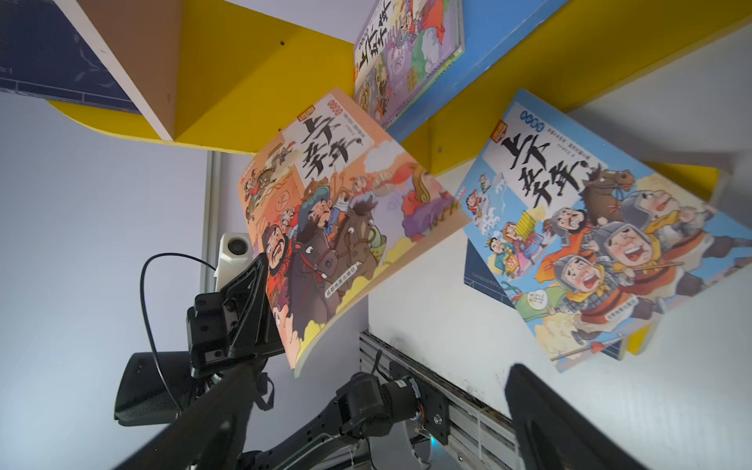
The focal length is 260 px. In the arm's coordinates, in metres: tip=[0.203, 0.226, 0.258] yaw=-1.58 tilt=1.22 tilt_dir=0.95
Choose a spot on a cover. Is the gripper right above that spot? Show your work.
Cover: at (599, 245)
Going straight down, the gripper lands at: (686, 321)
Error right in the image ~ -0.039 m
Error up in the image ~ 0.055 m
Image right, in the arm's axes = (cos(yaw), sin(yaw)) = (cos(-1.58), sin(-1.58)) = (-0.009, -1.000)
Image up, in the arm's axes = (-sin(yaw), cos(yaw)) = (1.000, -0.009)
Move = error right * image right + error up * image up = -0.039 * (-0.009, -1.000) + 0.055 * (1.000, -0.009) = (0.055, 0.039) m
New position = tip + move = (0.203, 0.226) + (0.055, 0.039) = (0.258, 0.265) m
Length of the move = sqrt(0.055**2 + 0.039**2) = 0.067 m
Lined up (within 0.02 m)? 0.067 >= 0.02, so no
